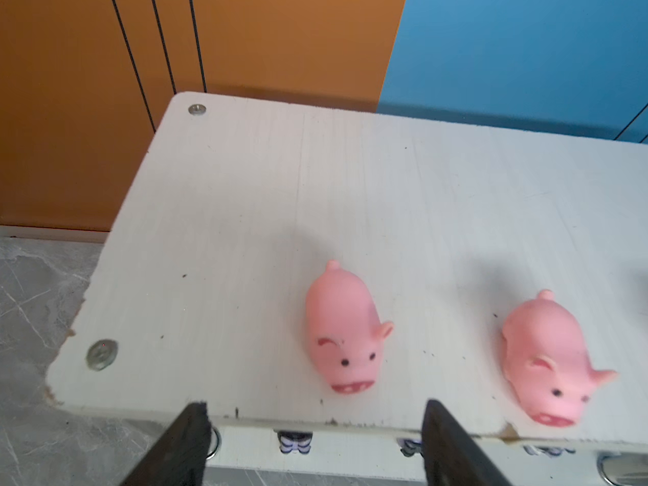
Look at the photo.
The small pink soft-looking pig at (345, 329) measures 3 centimetres across.
The corner screw at (103, 351) has a depth from the camera of 15 centimetres.
The camera depth at the small pink soft-looking pig at (345, 329) is 14 centimetres.
Measured point to point, the small pink soft-looking pig at (345, 329) and the corner screw at (103, 351) are 10 centimetres apart.
